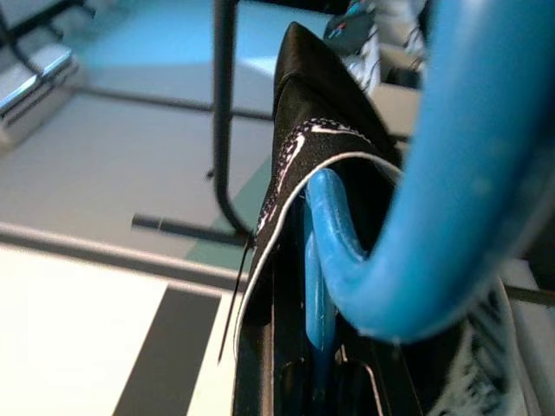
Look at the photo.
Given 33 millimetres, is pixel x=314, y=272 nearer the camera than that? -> Nope
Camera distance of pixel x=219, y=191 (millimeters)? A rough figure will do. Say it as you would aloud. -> Five hundred forty millimetres
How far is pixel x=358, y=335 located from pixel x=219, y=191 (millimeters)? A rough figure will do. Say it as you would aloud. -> Four hundred eighty-five millimetres
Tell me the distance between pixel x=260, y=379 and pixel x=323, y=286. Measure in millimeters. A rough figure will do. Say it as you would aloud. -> Twenty-one millimetres
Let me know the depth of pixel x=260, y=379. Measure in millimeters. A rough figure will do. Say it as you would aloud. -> Sixty-four millimetres
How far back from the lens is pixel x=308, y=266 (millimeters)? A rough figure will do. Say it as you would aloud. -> Seventy-one millimetres
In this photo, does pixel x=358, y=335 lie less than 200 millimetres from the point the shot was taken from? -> Yep
